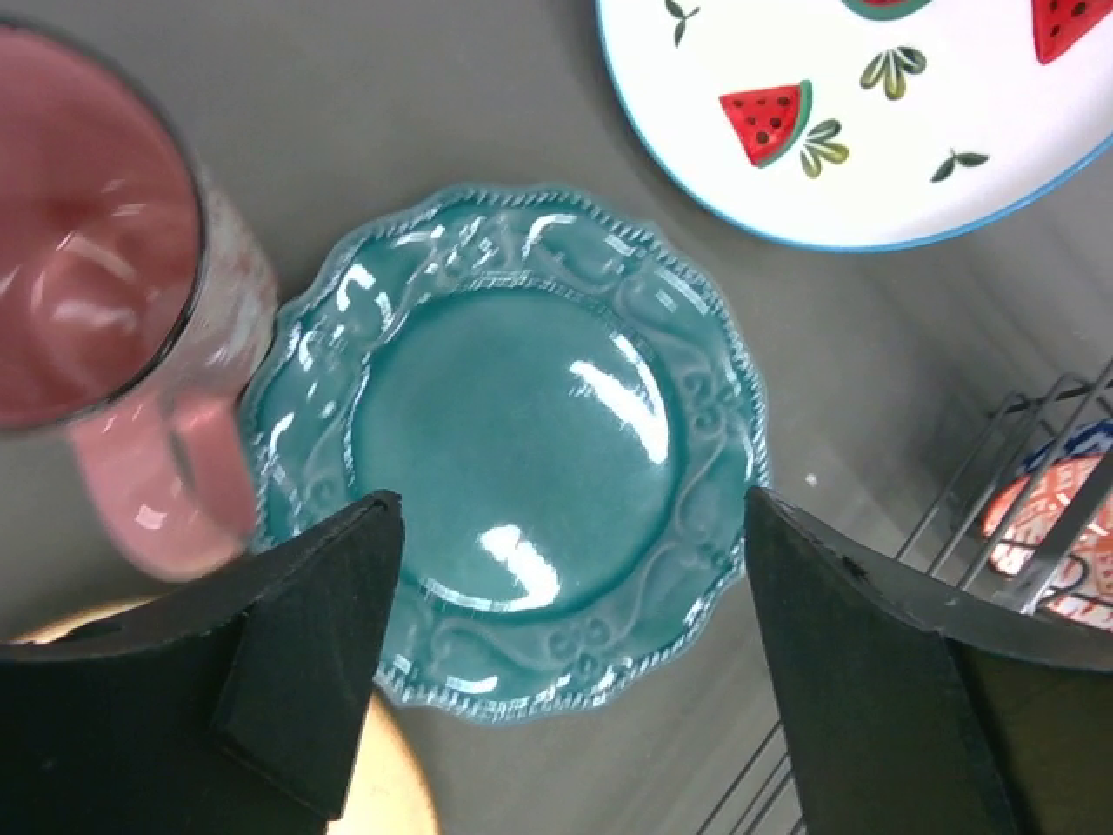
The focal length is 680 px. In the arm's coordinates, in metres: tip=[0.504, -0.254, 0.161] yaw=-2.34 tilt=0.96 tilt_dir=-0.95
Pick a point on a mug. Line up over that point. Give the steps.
Mug: at (141, 296)
Spot straight below the gripper: (495, 486)
Error right in the image ≈ -0.128 m
Error up in the image ≈ 0.069 m
Image right, in the arm's axes = (cos(yaw), sin(yaw)) = (cos(-2.34), sin(-2.34)) = (-0.696, -0.718)
Image up, in the arm's axes = (-sin(yaw), cos(yaw)) = (0.718, -0.696)
Move = error right · image right + error up · image up = -0.128 · (-0.696, -0.718) + 0.069 · (0.718, -0.696) = (0.139, 0.044) m
Goal = tip + move = (0.504, -0.254) + (0.139, 0.044) = (0.643, -0.210) m
Length of the move = √(0.139² + 0.044²) = 0.146 m
Lined up to begin with (within 0.02 m)? 0.146 ≥ 0.02, so no
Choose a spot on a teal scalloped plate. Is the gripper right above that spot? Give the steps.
Teal scalloped plate: at (508, 357)
Spot straight below the gripper: (495, 486)
Error right in the image ≈ 0.005 m
Error up in the image ≈ 0.052 m
Image right, in the arm's axes = (cos(yaw), sin(yaw)) = (cos(-2.34), sin(-2.34)) = (-0.696, -0.718)
Image up, in the arm's axes = (-sin(yaw), cos(yaw)) = (0.718, -0.696)
Move = error right · image right + error up · image up = 0.005 · (-0.696, -0.718) + 0.052 · (0.718, -0.696) = (0.034, -0.040) m
Goal = tip + move = (0.504, -0.254) + (0.034, -0.040) = (0.538, -0.294) m
Length of the move = √(0.034² + (-0.040)²) = 0.052 m
Lined up (within 0.02 m)? 0.052 ≥ 0.02, so no
